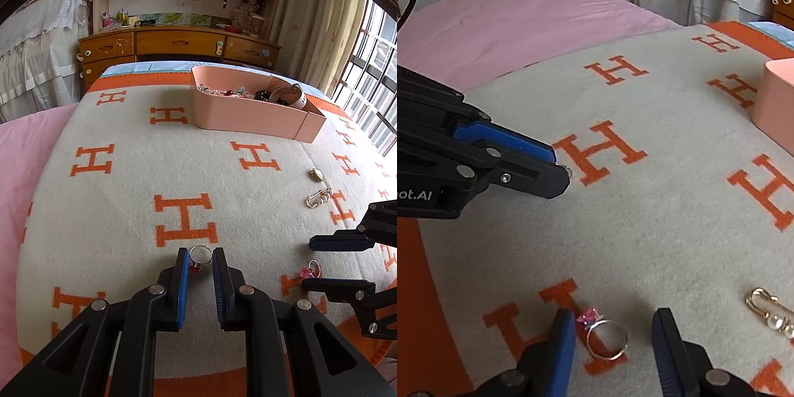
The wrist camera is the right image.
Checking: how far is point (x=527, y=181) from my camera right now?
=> Depth: 15.0 centimeters.
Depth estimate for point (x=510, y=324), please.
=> It's roughly 12.7 centimeters from the lens.
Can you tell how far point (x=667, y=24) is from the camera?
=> Approximately 70.5 centimeters.
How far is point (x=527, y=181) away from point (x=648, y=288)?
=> About 7.5 centimeters, straight-line.
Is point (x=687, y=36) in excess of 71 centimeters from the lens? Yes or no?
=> No
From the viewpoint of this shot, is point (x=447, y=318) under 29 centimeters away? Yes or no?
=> Yes
